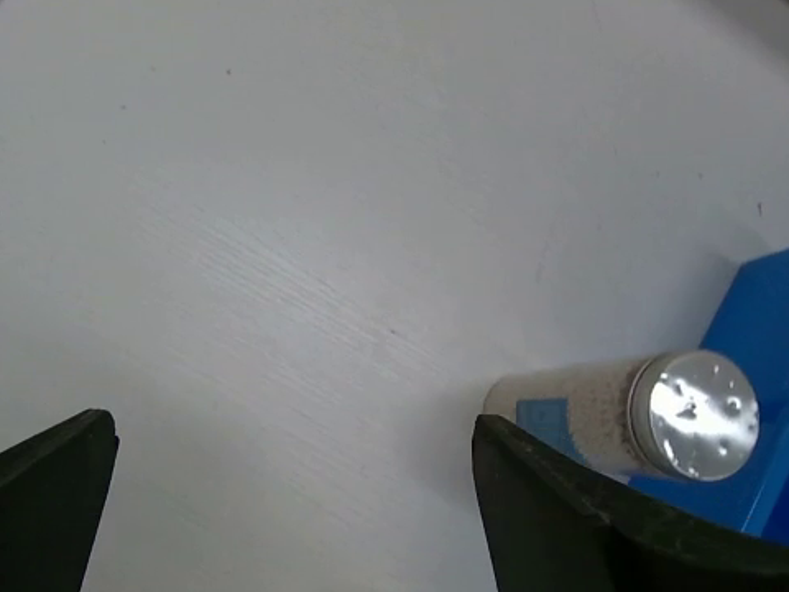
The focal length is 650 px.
How far forward of the tool tip is the cylinder seen at (x=666, y=415), along the tool axis (mm)? No need to be exact. 72
Need to know: does aligning with the cylinder seen at (x=666, y=415) require a leftward move of the jaws? Reply YES or NO. NO
